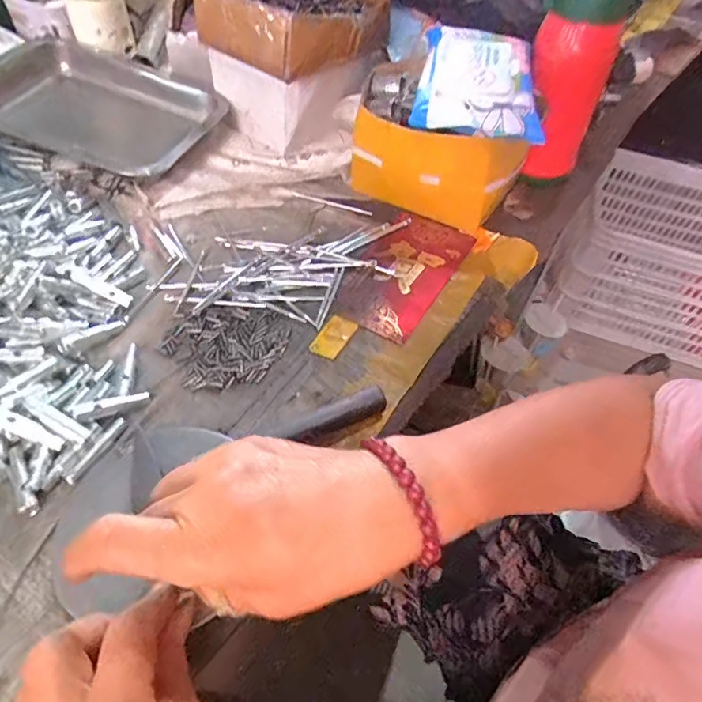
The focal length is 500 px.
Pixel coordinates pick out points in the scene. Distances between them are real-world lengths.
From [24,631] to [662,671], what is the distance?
33.3 cm

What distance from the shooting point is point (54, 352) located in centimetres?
38.0

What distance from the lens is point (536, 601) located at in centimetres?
41.4

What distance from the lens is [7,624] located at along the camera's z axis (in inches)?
10.76

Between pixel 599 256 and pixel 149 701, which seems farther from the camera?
pixel 599 256

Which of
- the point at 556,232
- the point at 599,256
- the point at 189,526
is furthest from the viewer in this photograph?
the point at 599,256

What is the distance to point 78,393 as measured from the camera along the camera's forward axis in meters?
0.358

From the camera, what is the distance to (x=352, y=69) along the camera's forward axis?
1.836 feet

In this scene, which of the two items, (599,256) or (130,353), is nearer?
(130,353)

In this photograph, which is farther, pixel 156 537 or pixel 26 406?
pixel 26 406

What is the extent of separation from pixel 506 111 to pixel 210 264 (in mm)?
294

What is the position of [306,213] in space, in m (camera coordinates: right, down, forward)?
(-0.047, -0.145, 0.524)

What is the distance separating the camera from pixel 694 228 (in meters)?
1.497

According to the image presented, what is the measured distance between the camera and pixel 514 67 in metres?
0.452

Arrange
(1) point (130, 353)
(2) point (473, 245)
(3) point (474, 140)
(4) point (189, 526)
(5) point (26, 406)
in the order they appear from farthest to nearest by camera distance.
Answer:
1. (2) point (473, 245)
2. (3) point (474, 140)
3. (1) point (130, 353)
4. (5) point (26, 406)
5. (4) point (189, 526)

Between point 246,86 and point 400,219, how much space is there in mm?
239

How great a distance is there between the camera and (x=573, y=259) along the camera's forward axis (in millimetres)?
1158

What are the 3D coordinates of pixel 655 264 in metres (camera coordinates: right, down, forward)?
(0.703, -0.200, 1.143)

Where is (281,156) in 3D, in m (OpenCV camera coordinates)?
(-0.083, -0.232, 0.591)

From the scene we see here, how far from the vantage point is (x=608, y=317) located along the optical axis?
1.276 metres

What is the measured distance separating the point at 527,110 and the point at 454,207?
10.8 centimetres

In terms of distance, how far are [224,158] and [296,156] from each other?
82 mm

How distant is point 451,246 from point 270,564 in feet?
1.211
